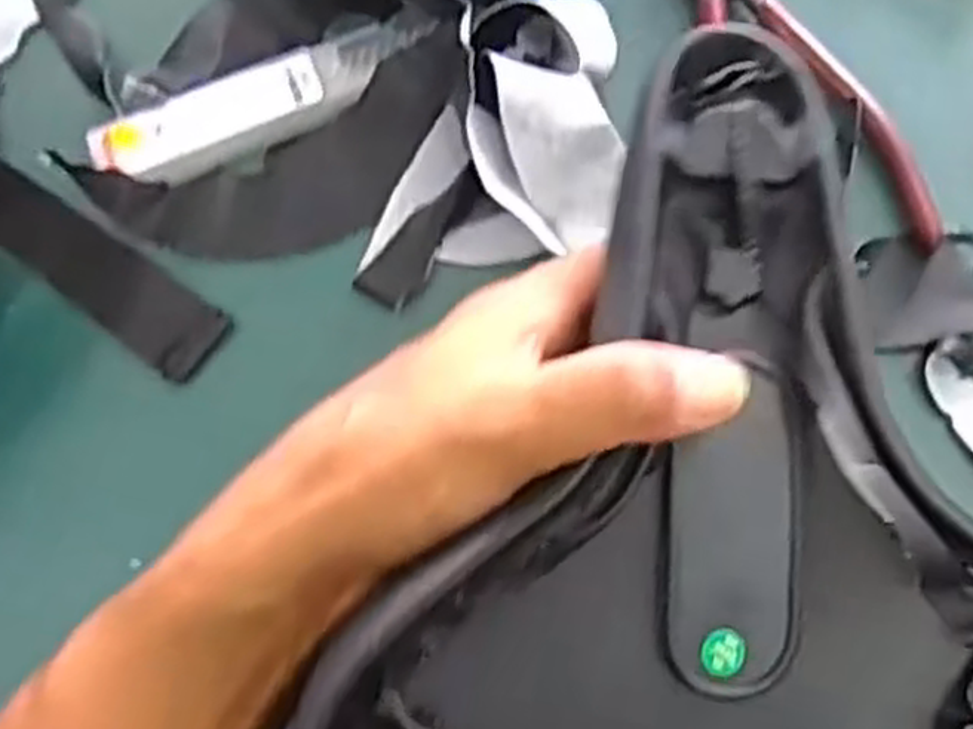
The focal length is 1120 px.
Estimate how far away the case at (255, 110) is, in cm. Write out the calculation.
Endpoints: (90, 165), (389, 50)
Real size: about 10.8 cm
Apparent size = sqrt((389 - 90)^2 + (165 - 50)^2) = 320 px
Depth = focal length * real size / apparent size = 1120 * 10.8 / 320 = 37.8 cm
